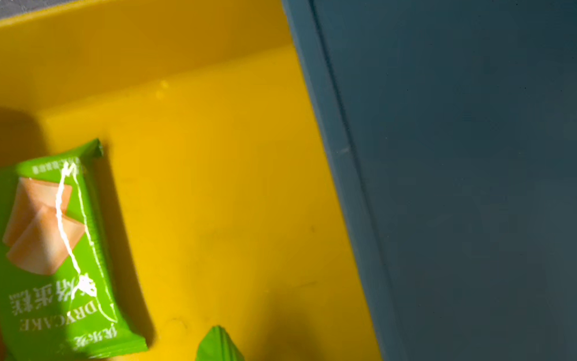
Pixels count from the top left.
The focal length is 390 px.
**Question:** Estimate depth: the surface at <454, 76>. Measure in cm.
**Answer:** 11.6 centimeters.

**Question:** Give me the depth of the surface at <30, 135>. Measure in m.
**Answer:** 0.142 meters.

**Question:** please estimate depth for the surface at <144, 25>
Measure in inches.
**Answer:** 4.8 inches.

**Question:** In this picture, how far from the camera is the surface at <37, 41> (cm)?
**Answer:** 10.7 centimeters.

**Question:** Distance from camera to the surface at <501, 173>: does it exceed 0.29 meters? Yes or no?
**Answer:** No.

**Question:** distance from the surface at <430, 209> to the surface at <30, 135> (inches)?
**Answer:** 5.7 inches.

